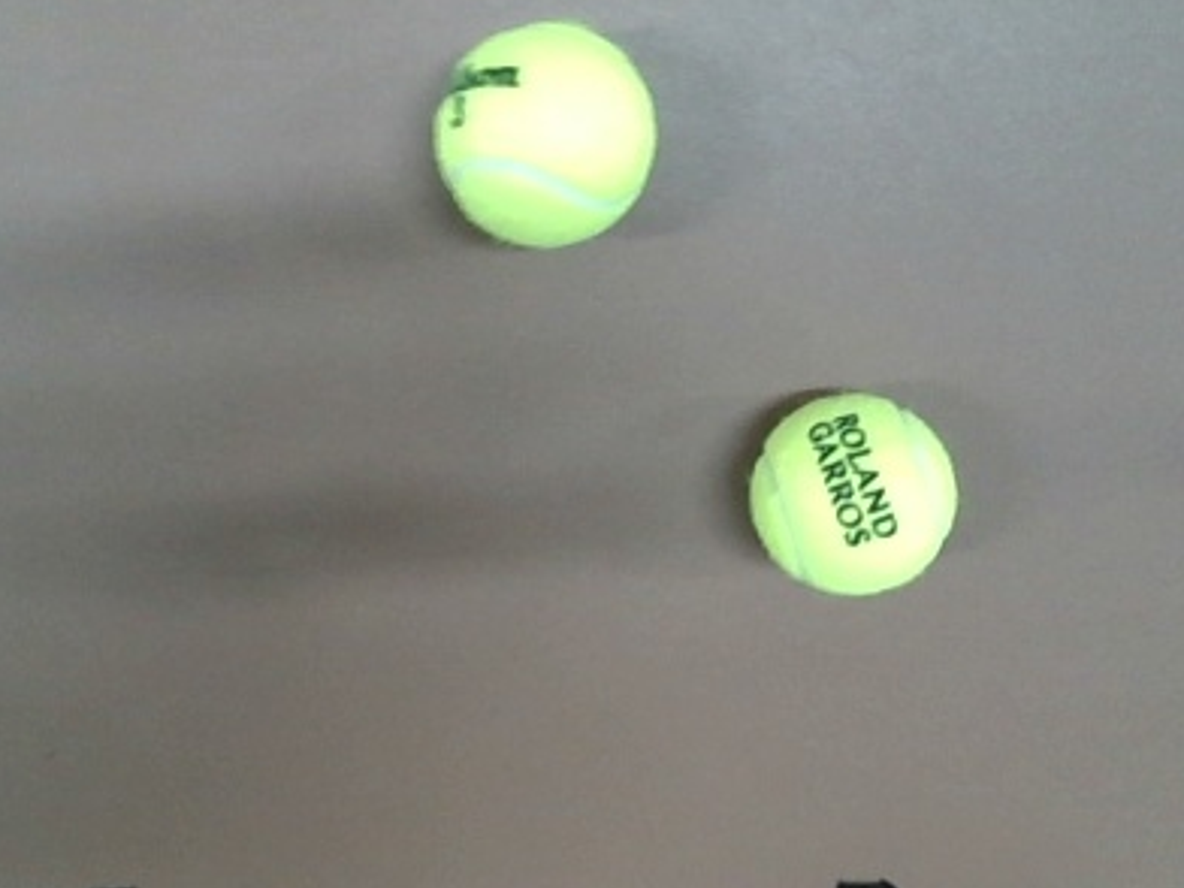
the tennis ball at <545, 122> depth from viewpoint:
337 millimetres
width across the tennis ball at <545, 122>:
65 millimetres
